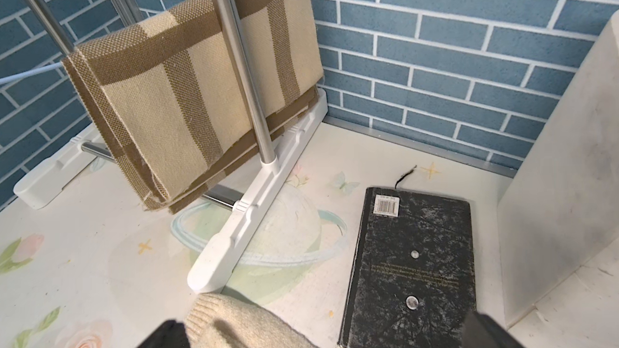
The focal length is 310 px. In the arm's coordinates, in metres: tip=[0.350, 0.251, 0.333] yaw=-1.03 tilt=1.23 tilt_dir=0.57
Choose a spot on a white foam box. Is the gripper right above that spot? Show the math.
White foam box: at (553, 174)
Where the gripper would land: below the image
Gap right in the image ≈ 0.223 m
Gap up in the image ≈ 0.177 m
Image right, in the arm's axes = (cos(yaw), sin(yaw)) = (cos(-1.03), sin(-1.03)) = (0.515, -0.857)
Image up, in the arm's axes = (-sin(yaw), cos(yaw)) = (0.857, 0.515)
Move = gap right × image right + gap up × image up = 0.223 × (0.515, -0.857) + 0.177 × (0.857, 0.515) = (0.267, -0.100) m
New position = tip + move = (0.350, 0.251) + (0.267, -0.100) = (0.617, 0.151) m
Distance to move = √(0.267² + (-0.100)²) = 0.285 m
Lined up (within 0.02 m)? 0.285 ≥ 0.02, so no
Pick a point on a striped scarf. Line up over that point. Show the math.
Striped scarf: at (196, 92)
Where the gripper would land: below the image
Gap right in the image ≈ -0.144 m
Gap up in the image ≈ 0.249 m
Image right, in the arm's axes = (cos(yaw), sin(yaw)) = (cos(-1.03), sin(-1.03)) = (0.515, -0.857)
Image up, in the arm's axes = (-sin(yaw), cos(yaw)) = (0.857, 0.515)
Move = gap right × image right + gap up × image up = -0.144 × (0.515, -0.857) + 0.249 × (0.857, 0.515) = (0.139, 0.252) m
New position = tip + move = (0.350, 0.251) + (0.139, 0.252) = (0.489, 0.503) m
Distance to move = √(0.139² + 0.252²) = 0.288 m
Lined up before the move (within 0.02 m)? 0.288 ≥ 0.02, so no
